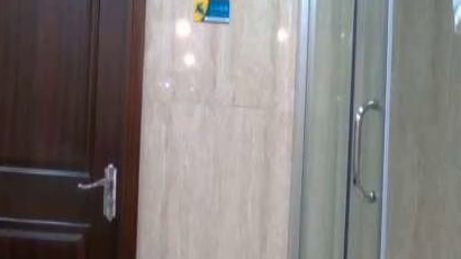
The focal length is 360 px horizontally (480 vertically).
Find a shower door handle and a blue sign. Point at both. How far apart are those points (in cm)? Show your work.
Shower door handle: at (358, 142), depth ≈ 82.8 cm
Blue sign: at (213, 8), depth ≈ 124.4 cm
Gap across the image ≈ 47.7 cm
Depth gap = 124.4 − 82.8 = 41.6 cm
Distance = √(gap across the image² + depth gap²) = √(47.7² + 41.6²) = 63.3 cm
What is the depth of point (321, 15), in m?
1.229
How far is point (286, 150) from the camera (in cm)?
126.3
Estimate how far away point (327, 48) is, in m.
1.224
